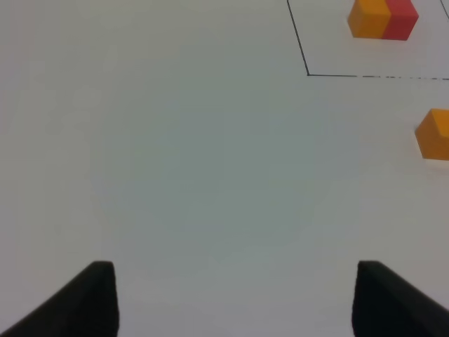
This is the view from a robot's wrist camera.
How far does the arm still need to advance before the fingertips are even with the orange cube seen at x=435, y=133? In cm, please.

32.9 centimetres

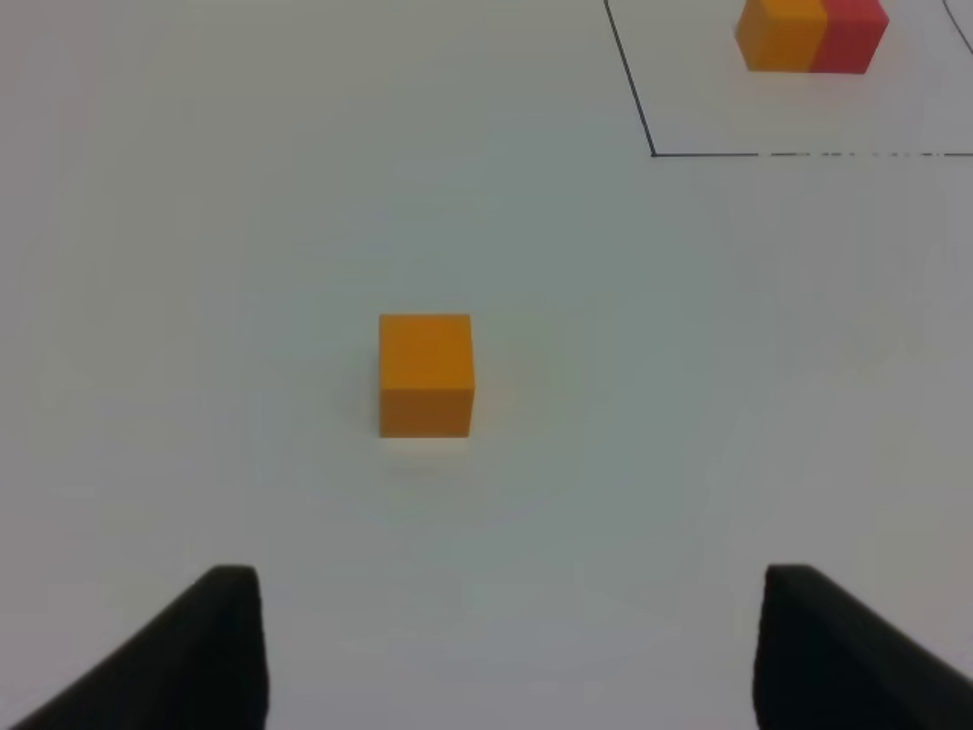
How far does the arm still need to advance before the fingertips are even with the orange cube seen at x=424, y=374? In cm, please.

24.9 centimetres

